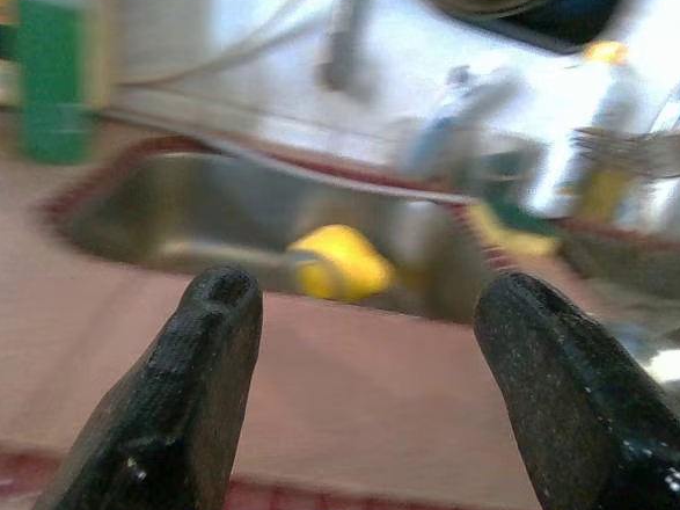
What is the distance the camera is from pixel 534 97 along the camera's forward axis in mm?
664

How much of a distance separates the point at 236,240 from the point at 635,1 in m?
0.61

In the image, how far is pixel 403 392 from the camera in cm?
26.0

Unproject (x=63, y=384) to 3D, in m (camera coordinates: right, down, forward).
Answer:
(-0.127, 0.059, 0.213)

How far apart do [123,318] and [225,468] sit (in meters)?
0.21

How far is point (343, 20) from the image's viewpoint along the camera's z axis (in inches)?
22.92

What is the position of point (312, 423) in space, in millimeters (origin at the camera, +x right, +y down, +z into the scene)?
(-13, 81, 225)

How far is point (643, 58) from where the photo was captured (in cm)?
65.1

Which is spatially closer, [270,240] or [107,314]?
[107,314]

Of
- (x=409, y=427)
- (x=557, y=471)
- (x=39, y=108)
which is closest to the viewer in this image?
(x=557, y=471)

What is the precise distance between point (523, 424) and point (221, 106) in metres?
0.64

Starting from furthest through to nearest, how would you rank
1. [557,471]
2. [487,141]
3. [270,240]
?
[270,240], [487,141], [557,471]

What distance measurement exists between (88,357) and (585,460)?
23.1cm

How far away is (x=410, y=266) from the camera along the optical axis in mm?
651

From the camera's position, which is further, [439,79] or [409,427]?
[439,79]

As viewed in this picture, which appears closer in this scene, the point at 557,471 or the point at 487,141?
the point at 557,471

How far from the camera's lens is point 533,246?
1.660 feet

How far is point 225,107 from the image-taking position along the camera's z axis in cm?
64.9

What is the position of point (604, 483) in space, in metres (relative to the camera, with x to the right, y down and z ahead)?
(0.035, 0.030, 0.062)

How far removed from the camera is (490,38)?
62.7 cm

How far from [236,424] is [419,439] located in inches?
6.69

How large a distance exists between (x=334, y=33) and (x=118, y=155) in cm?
30.5

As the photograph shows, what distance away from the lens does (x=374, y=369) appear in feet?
0.89
